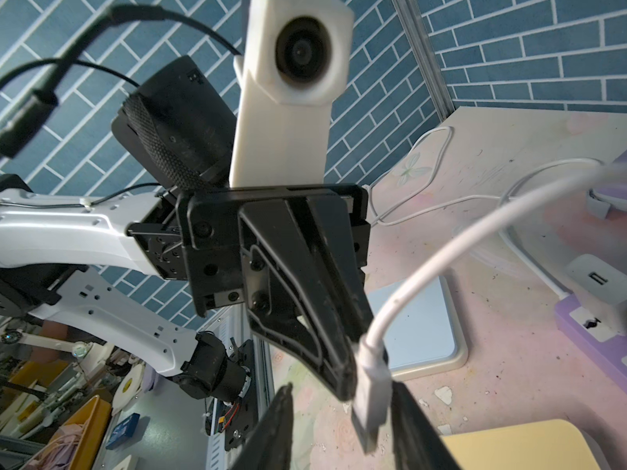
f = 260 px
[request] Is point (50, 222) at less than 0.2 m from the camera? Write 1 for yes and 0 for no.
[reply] 0
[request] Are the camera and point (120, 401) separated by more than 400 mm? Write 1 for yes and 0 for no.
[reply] 1
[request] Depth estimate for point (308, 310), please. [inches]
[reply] Roughly 3.9 in
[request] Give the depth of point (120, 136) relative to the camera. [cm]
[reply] Roughly 18.9 cm
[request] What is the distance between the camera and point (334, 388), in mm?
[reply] Roughly 91 mm
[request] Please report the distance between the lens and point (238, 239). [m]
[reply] Roughly 0.129 m
